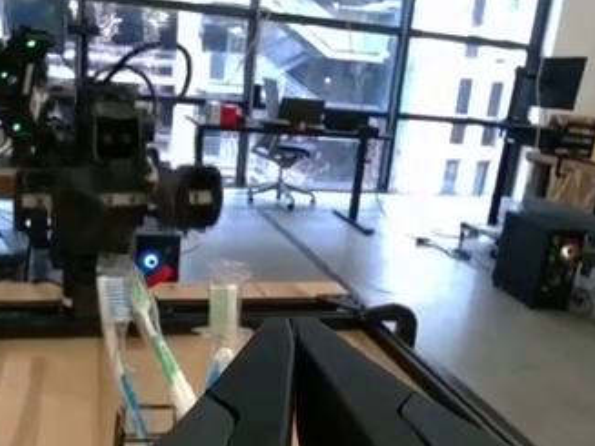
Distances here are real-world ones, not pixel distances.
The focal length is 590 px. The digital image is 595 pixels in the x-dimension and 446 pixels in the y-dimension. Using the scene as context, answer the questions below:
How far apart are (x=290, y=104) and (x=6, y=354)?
12.537ft

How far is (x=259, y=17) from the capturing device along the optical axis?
4.593 m

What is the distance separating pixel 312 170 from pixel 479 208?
1.471m

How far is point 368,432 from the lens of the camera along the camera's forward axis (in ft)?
0.220

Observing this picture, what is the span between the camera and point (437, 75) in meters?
5.071

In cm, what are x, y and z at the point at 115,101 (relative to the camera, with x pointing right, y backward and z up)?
(-16.4, -52.4, 10.9)

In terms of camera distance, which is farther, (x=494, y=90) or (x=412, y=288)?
(x=494, y=90)

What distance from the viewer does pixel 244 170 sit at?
4593 mm

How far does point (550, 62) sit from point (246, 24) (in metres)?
2.154

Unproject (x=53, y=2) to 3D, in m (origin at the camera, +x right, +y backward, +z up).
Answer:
(-1.596, -3.792, 1.437)

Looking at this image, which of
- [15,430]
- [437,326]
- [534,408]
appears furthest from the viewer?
[437,326]

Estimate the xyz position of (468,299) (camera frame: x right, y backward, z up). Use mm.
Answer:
(916, -3286, -417)

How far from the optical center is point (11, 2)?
3670mm

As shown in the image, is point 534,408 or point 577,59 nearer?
point 534,408

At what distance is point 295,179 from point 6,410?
4.275 meters

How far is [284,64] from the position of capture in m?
4.744

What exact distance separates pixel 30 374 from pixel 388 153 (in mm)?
4675

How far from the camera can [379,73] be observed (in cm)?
495.1

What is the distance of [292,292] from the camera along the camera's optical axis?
876 mm

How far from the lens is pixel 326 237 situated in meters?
4.047

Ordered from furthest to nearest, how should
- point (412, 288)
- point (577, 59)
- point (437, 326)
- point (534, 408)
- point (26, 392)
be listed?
1. point (577, 59)
2. point (412, 288)
3. point (437, 326)
4. point (534, 408)
5. point (26, 392)

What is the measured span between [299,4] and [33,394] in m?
4.504

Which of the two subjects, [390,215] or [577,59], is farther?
[390,215]
